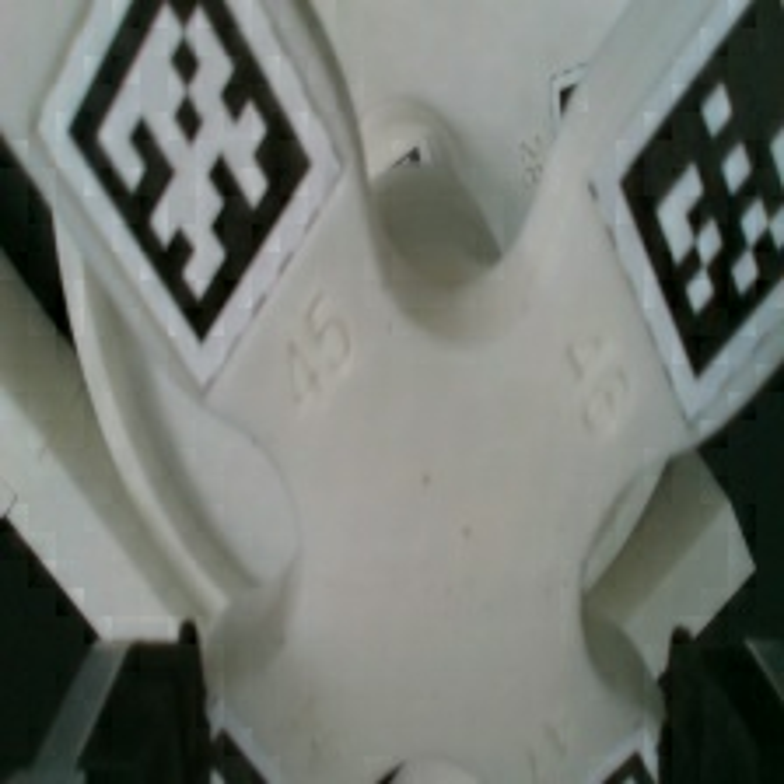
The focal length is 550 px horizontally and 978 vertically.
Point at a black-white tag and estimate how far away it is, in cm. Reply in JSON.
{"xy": [197, 148], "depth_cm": 6.2}
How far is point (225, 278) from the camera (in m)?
0.066
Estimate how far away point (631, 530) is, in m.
0.197
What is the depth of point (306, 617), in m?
0.071
